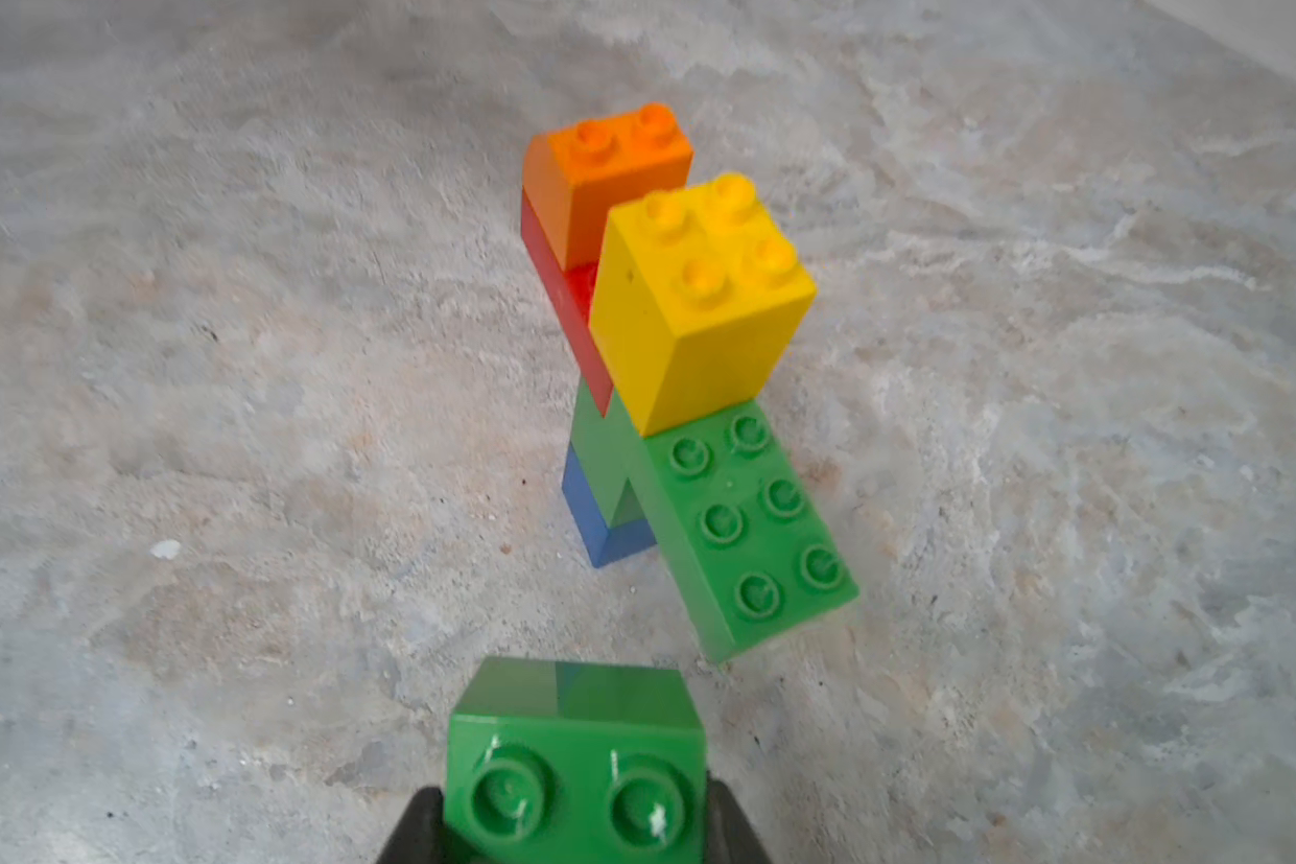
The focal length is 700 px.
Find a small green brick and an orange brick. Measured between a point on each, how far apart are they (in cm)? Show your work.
Small green brick: at (579, 745), depth: about 8.8 cm
Orange brick: at (599, 165), depth: about 16.2 cm
Gap in the image plane: about 9.2 cm
Depth gap = 16.2 - 8.8 = 7.4 cm
Total distance = sqrt(gap in the image plane^2 + depth gap^2) = sqrt(9.2^2 + 7.4^2) = 11.8 cm
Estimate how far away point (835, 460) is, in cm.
27.9
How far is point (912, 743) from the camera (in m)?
0.234
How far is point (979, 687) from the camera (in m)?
0.244
